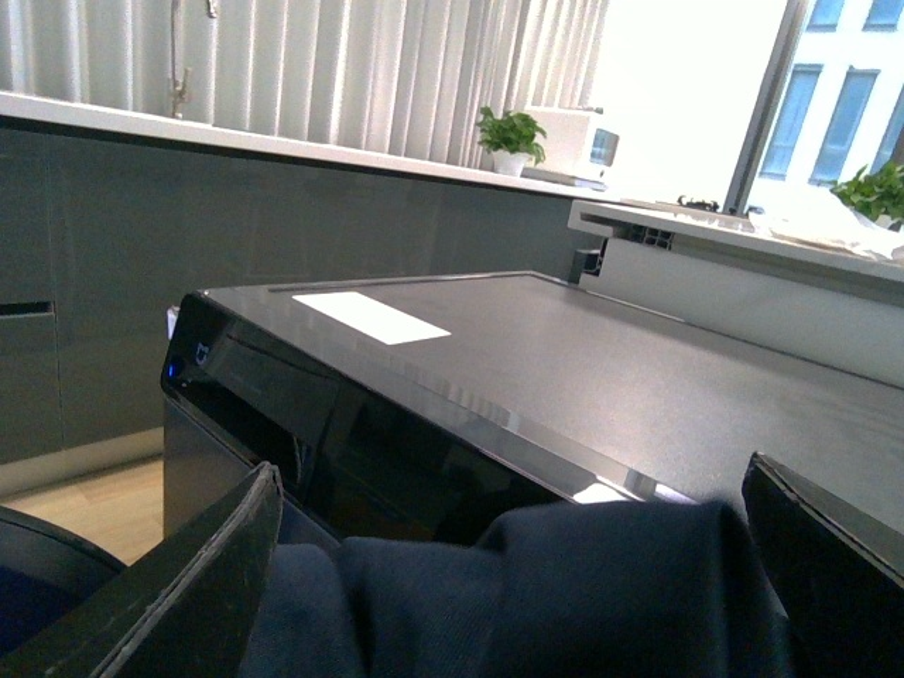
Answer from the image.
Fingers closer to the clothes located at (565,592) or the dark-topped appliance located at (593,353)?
clothes

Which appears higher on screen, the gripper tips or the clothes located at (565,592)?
the gripper tips

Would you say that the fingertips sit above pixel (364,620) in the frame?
yes

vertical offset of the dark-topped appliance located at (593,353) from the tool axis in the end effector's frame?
down: 19.6 cm

